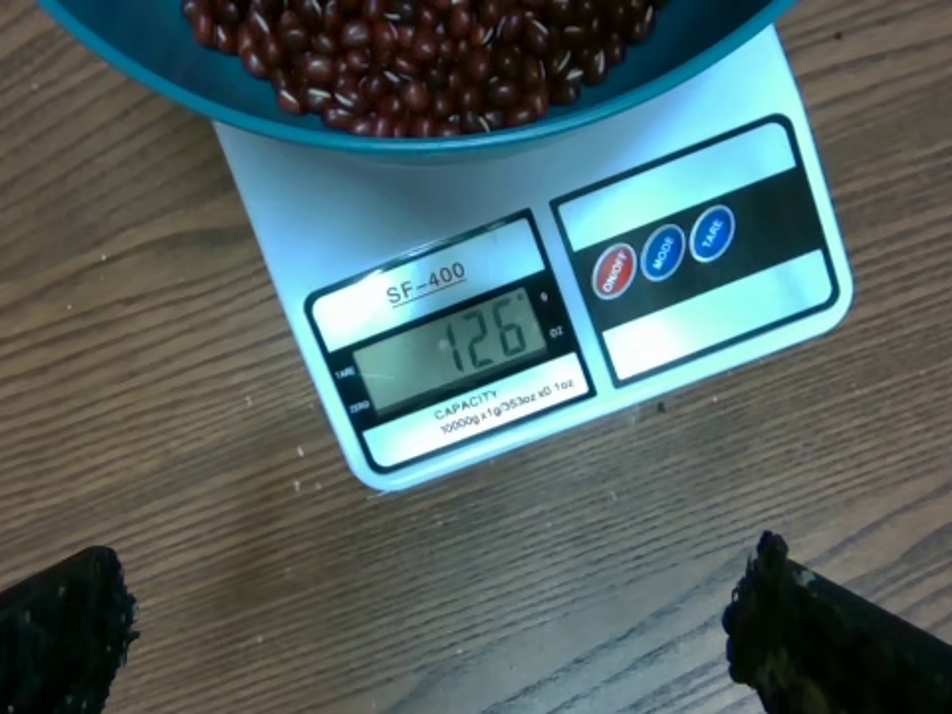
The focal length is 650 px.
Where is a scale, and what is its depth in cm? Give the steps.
Location: (524, 286)
Edge pixels: (288, 316), (807, 123)
Apparent size = √((807 - 288)² + (316 - 123)²) = 554 px
True size ≈ 15.2 cm
Depth = focal length · true size / apparent size = 650 · 15.2 / 554 = 17.8 cm
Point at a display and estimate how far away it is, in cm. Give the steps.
Location: (488, 336)
Edge pixels: (366, 382), (537, 317)
Apparent size = √((537 - 366)² + (382 - 317)²) = 183 px
True size ≈ 5.1 cm
Depth = focal length · true size / apparent size = 650 · 5.1 / 183 = 18.1 cm
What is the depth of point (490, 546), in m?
0.201
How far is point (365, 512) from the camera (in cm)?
20.3
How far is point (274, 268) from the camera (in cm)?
18.0
